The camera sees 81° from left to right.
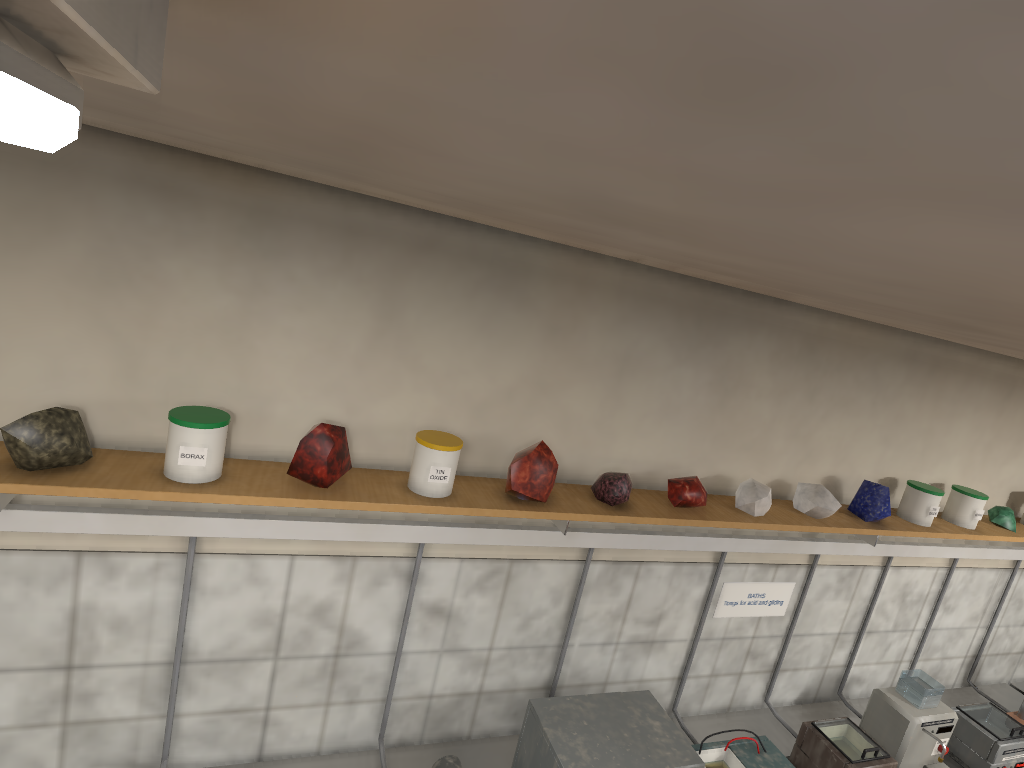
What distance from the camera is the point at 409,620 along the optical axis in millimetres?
1677

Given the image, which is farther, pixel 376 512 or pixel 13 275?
pixel 376 512

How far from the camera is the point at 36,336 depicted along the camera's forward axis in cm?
120.7

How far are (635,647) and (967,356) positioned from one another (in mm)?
1618

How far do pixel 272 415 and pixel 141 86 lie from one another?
50.08 inches

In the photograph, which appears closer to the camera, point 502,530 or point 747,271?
point 747,271

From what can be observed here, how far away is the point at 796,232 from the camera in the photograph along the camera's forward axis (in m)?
0.478

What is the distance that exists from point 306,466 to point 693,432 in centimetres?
115.2

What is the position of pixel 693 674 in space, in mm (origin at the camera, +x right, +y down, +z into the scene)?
(649, 1039, 2146)

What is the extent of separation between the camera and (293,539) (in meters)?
1.468

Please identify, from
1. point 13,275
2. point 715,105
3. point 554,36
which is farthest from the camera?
point 13,275

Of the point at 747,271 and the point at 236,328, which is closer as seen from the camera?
the point at 747,271

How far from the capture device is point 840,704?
2.472m

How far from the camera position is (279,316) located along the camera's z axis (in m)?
1.355

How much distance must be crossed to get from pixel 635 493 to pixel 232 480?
1092 mm

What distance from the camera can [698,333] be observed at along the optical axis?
1.768m

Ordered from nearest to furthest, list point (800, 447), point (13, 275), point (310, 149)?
point (310, 149) → point (13, 275) → point (800, 447)

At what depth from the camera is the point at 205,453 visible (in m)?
1.220

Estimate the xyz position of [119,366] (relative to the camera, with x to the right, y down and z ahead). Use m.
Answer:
(-0.832, -0.037, 1.271)

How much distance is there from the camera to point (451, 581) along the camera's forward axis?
66.58 inches

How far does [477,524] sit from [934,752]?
1.942m

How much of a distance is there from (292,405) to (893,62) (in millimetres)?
1410

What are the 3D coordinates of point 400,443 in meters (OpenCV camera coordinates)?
(-0.285, 0.152, 1.536)
